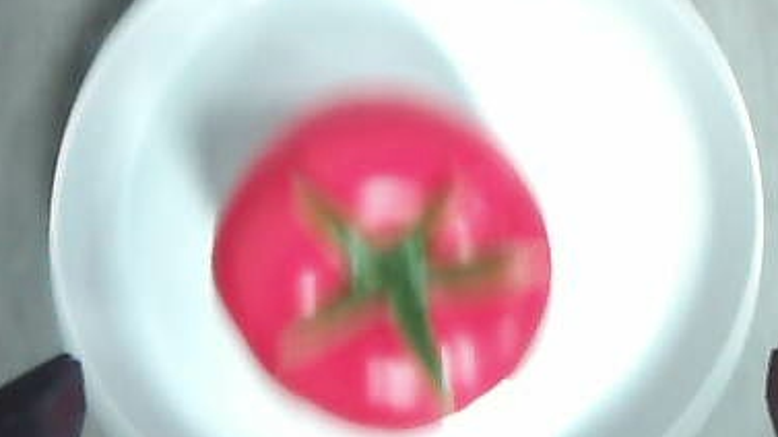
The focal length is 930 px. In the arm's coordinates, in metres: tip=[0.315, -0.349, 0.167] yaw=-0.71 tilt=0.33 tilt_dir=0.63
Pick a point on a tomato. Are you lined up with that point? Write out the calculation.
Tomato: at (384, 262)
Going straight down, the gripper lands at: (408, 280)
Error right in the picture ≈ -0.005 m
Error up in the picture ≈ 0.003 m
Picture right, in the arm's axes = (cos(yaw), sin(yaw)) = (cos(-0.71), sin(-0.71)) = (0.758, -0.652)
Picture up, in the arm's axes = (-sin(yaw), cos(yaw)) = (0.652, 0.758)
Move = error right × picture right + error up × picture up = -0.005 × (0.758, -0.652) + 0.003 × (0.652, 0.758) = (-0.002, 0.006) m
Target = tip + move = (0.315, -0.349) + (-0.002, 0.006) = (0.313, -0.343) m
Distance to move = √((-0.002)² + 0.006²) = 0.006 m
Lined up (within 0.02 m)? 0.006 < 0.02, so yes
